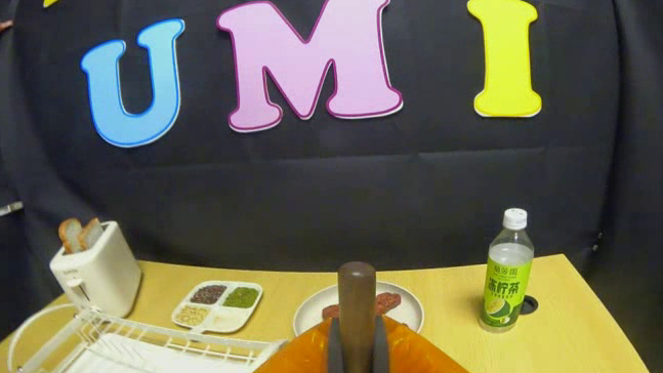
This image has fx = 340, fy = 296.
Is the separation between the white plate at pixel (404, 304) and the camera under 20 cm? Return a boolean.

False

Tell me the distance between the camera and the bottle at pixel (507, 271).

36.5 cm

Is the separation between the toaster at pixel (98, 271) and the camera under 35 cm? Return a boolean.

False

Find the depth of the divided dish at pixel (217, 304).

56.9 cm

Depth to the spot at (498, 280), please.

37.7 cm

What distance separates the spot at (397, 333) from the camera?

12.2 cm

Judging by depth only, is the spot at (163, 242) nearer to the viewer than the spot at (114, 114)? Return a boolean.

False

